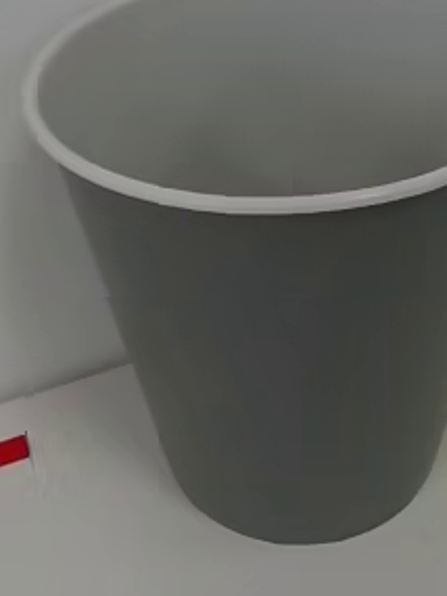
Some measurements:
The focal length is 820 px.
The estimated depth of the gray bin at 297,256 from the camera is 10.5 inches.
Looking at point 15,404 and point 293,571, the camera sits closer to point 293,571.
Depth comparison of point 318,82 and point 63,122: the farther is point 318,82.
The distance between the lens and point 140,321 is 13.1 inches.
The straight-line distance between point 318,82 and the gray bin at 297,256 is 7.5 inches.
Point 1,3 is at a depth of 14.8 inches.
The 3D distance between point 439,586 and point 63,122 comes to 10.9 inches.
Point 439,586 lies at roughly 15.4 inches from the camera.
